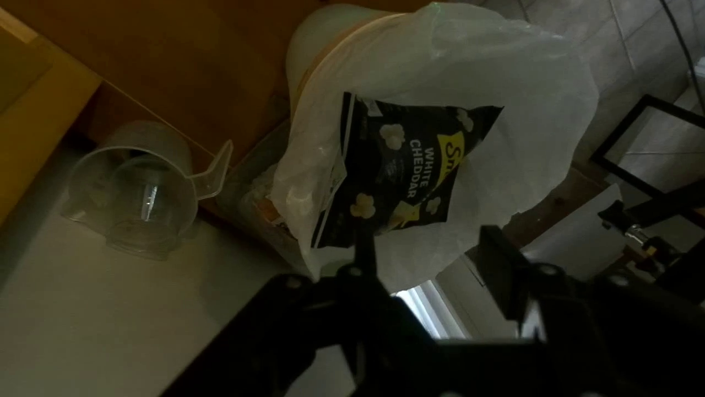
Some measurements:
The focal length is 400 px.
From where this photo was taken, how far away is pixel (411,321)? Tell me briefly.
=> Looking through the camera, pixel (411,321) is about 9 centimeters away.
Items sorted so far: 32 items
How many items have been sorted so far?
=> 32 items.
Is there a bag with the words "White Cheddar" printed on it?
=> Yes, there is.
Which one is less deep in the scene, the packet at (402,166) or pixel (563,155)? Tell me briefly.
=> Of the packet at (402,166) and pixel (563,155), the shallower in depth is the packet at (402,166).
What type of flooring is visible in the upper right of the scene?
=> Grey tiled flooring.
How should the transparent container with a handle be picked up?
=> Grasp it securely by its handle and keep it upright.
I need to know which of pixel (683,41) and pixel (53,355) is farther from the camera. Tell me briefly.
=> Measured from the camera, the farther of pixel (683,41) and pixel (53,355) is pixel (683,41).
